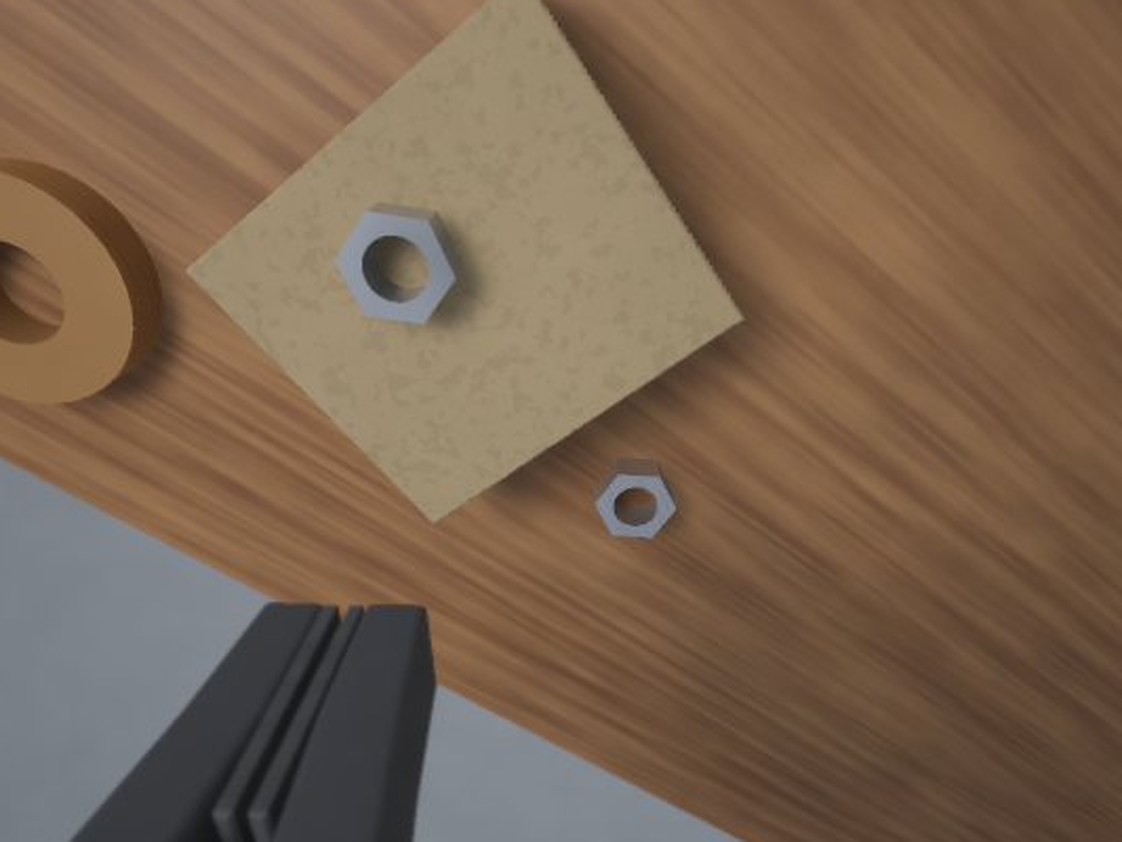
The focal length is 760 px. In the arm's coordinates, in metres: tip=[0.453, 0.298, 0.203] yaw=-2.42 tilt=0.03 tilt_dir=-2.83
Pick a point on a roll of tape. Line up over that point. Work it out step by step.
Roll of tape: at (74, 251)
Where the gripper would land: (452, 398)
Gap right in the picture: about -0.112 m
Gap up in the picture: about 0.033 m
Picture right, in the arm's axes = (cos(yaw), sin(yaw)) = (cos(-2.42), sin(-2.42)) = (-0.751, -0.661)
Picture up, in the arm's axes = (-sin(yaw), cos(yaw)) = (0.661, -0.751)
Move = gap right * picture right + gap up * picture up = -0.112 * (-0.751, -0.661) + 0.033 * (0.661, -0.751) = (0.106, 0.049) m
New position = tip + move = (0.453, 0.298) + (0.106, 0.049) = (0.559, 0.347) m
Length of the move = sqrt(0.106^2 + 0.049^2) = 0.117 m
Lined up already (within 0.02 m)? 0.117 >= 0.02, so no
